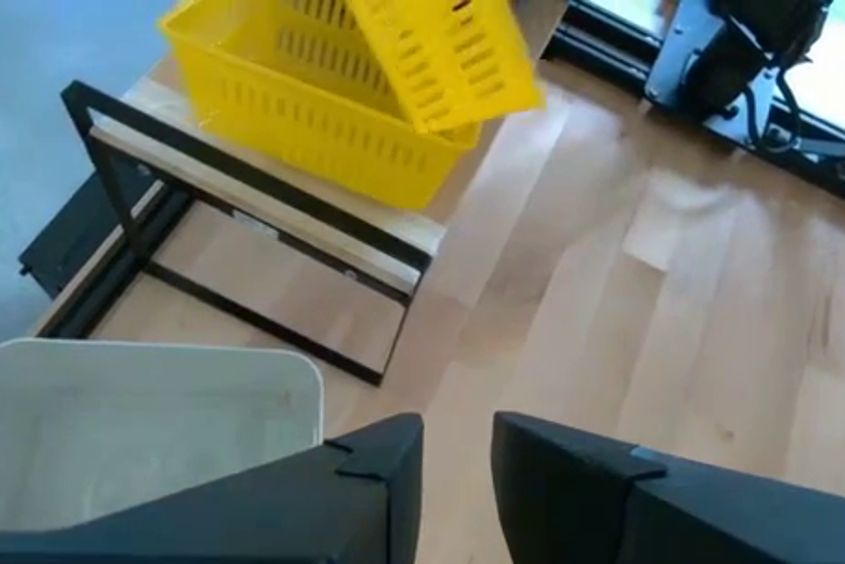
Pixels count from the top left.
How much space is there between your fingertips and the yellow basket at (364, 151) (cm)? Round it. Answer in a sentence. From the fingertips, the distance to the yellow basket at (364, 151) comes to 21 centimetres.
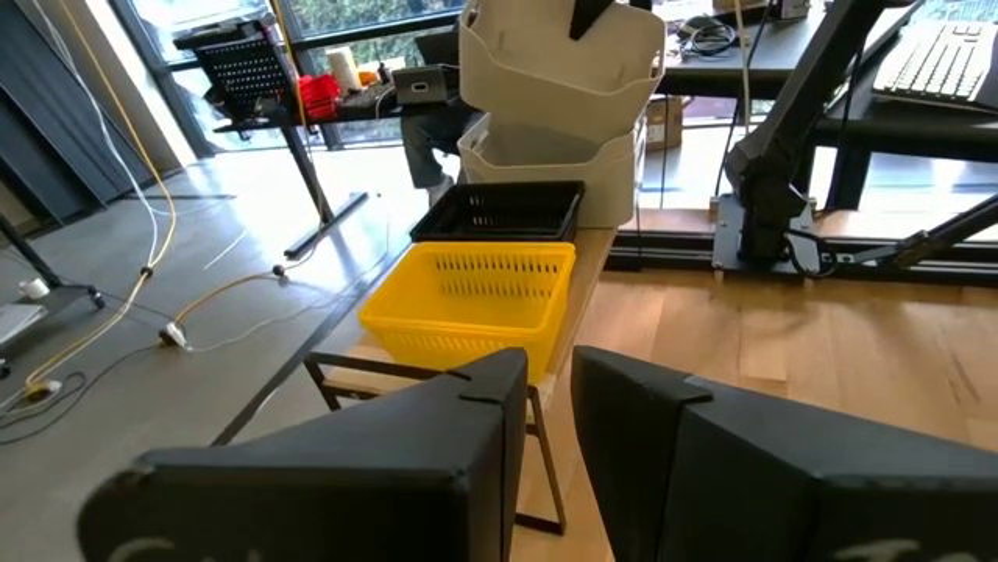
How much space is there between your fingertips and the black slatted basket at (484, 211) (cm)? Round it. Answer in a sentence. From the fingertips, the distance to the black slatted basket at (484, 211) comes to 45 centimetres.
